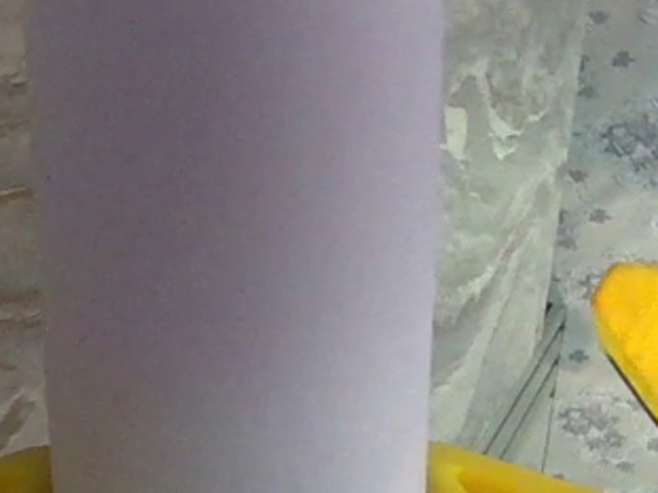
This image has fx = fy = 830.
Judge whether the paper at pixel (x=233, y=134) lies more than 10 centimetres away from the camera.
No
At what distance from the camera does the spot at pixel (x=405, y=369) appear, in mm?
64
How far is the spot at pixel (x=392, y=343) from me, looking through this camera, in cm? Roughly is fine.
6
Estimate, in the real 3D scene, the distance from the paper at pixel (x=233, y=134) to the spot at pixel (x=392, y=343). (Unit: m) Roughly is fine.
0.02
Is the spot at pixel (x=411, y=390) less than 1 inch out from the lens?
No
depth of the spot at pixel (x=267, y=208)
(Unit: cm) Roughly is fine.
5
